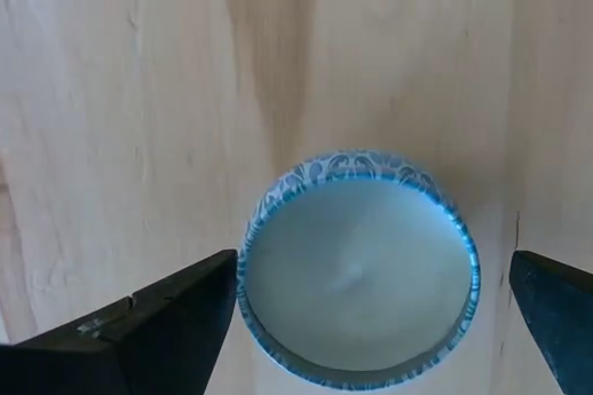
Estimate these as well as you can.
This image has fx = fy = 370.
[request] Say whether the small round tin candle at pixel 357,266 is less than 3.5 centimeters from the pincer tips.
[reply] yep
